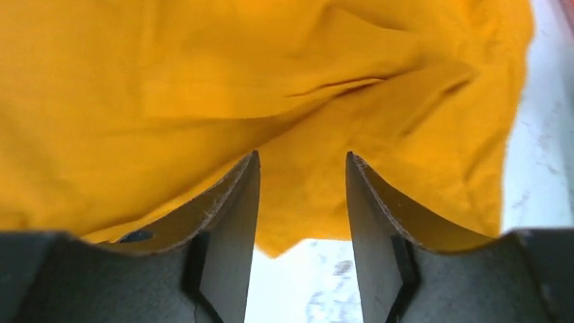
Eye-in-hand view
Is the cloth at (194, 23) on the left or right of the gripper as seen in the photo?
Left for the cloth at (194, 23).

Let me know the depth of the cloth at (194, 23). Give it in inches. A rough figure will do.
8 in.

